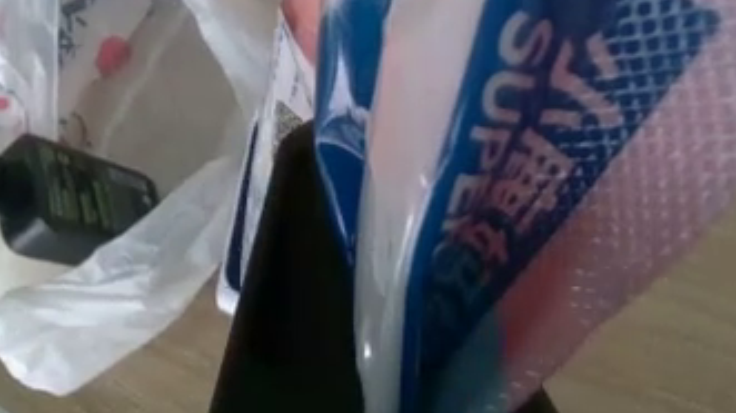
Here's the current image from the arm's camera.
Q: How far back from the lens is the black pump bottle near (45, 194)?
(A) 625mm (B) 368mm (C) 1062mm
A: (B)
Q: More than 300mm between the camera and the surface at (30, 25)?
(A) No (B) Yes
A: (B)
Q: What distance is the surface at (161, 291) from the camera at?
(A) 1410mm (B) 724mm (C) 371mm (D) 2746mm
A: (C)
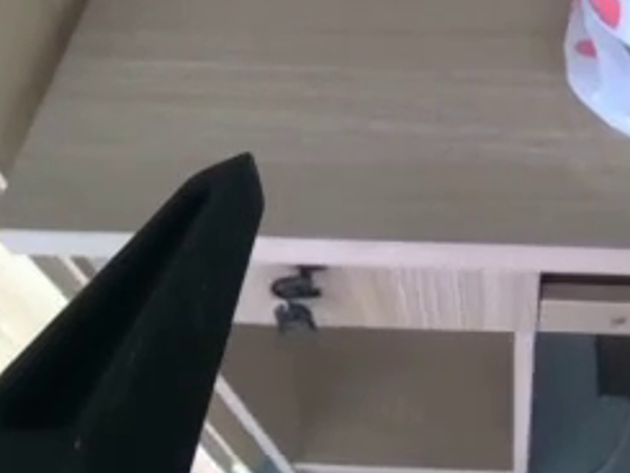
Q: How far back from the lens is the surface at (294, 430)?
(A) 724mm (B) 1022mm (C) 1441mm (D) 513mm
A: (B)
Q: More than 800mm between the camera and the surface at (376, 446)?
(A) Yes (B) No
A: (A)
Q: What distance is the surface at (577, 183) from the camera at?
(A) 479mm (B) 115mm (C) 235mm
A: (A)
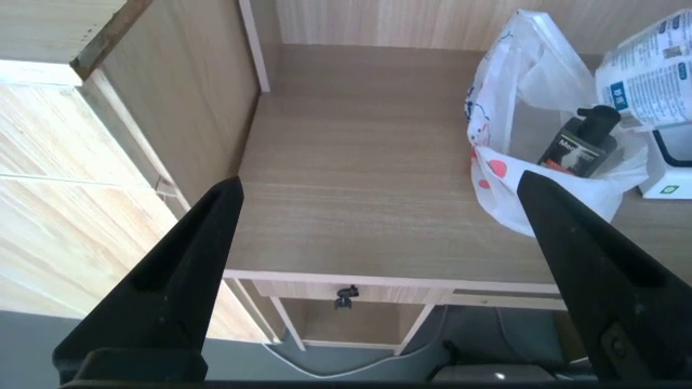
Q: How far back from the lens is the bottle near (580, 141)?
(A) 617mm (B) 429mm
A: (B)
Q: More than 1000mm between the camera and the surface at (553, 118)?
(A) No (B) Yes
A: (A)
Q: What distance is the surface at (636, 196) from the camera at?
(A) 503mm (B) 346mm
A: (A)
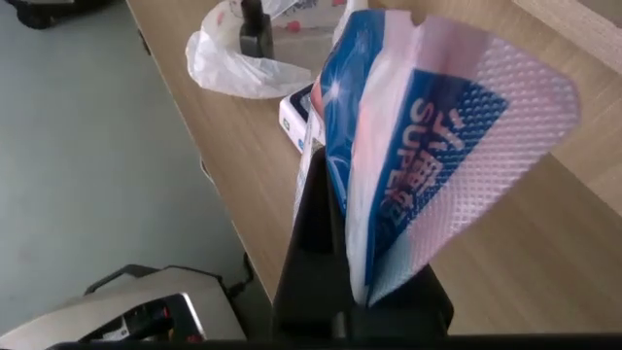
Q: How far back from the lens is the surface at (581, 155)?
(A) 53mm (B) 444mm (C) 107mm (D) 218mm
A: (B)
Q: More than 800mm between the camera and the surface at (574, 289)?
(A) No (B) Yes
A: (A)
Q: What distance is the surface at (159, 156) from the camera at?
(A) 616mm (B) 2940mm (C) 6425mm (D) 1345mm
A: (D)
